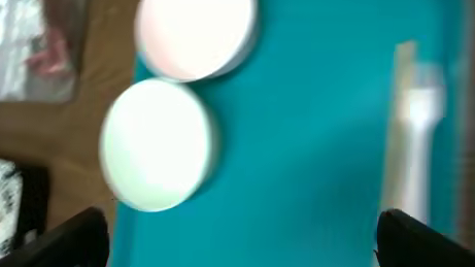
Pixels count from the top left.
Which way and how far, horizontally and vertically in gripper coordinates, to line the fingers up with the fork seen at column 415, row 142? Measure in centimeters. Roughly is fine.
To line the gripper up with the fork seen at column 415, row 142 in its own frame, it should move 13 cm to the right and 6 cm down.
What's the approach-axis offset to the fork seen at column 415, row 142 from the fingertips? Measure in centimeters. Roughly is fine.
For the fingertips to be even with the fork seen at column 415, row 142, the arm must advance 15 cm.
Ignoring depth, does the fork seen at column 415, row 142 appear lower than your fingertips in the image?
No.
